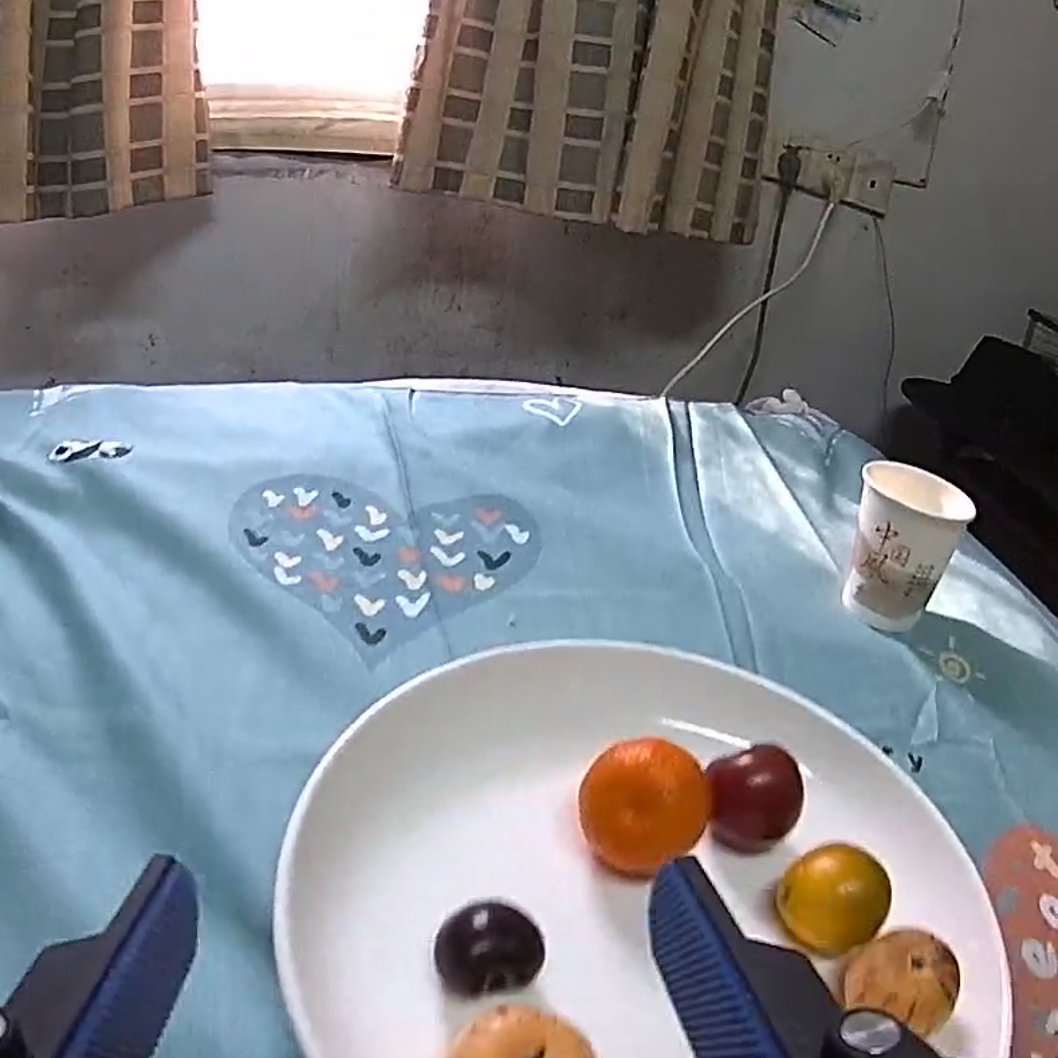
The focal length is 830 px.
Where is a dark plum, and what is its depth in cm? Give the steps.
Location: (488, 950)
Endpoints: (433, 958), (544, 937)
Size in the image = √((544 - 433)² + (958 - 937)²) = 113 px
Real size ≈ 3.3 cm
Distance = focal length · real size / size in the image = 830 · 3.3 / 113 = 24.2 cm
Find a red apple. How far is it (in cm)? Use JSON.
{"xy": [752, 795], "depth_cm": 28.0}
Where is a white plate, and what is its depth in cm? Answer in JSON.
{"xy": [421, 822], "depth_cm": 28.7}
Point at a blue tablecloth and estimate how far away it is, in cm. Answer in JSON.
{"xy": [19, 715], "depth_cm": 31.4}
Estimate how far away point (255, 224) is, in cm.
90.0
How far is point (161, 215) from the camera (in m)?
0.87
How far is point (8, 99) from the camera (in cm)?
60.5
